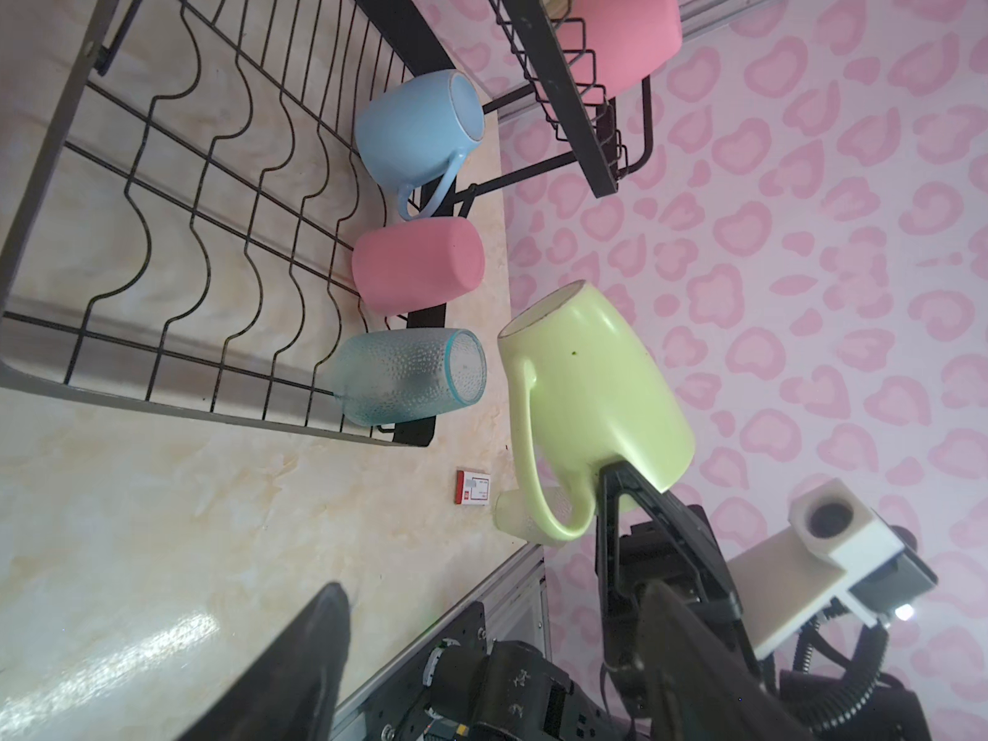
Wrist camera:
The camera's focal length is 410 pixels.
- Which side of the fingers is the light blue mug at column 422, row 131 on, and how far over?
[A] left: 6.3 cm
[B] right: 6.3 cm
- A
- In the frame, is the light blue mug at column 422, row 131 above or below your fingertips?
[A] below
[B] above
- B
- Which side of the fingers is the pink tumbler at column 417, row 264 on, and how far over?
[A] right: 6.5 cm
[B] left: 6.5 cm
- B
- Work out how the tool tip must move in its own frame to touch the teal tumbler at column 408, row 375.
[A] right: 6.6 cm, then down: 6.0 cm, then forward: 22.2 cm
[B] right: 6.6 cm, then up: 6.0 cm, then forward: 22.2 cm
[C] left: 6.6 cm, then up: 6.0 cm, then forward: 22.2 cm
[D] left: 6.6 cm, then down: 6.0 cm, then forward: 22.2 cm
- D
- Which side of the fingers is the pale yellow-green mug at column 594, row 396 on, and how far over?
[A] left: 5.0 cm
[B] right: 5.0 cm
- B
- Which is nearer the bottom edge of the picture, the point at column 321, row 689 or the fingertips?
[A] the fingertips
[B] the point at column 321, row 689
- B
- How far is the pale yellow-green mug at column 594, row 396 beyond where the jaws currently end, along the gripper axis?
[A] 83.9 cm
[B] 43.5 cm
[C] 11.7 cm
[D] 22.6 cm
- C
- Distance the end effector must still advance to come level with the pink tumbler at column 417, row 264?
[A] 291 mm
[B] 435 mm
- A
